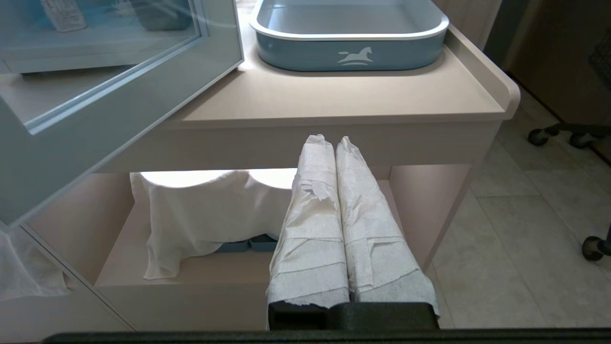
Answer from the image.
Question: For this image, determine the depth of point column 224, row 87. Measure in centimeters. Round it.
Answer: Roughly 48 centimeters

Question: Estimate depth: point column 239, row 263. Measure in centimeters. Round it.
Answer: Roughly 80 centimeters

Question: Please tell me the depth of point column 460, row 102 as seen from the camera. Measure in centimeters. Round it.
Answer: Roughly 44 centimeters

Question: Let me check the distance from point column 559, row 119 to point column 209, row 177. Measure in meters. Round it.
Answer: Roughly 2.01 meters

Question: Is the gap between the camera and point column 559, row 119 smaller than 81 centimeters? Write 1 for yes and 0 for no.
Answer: 0

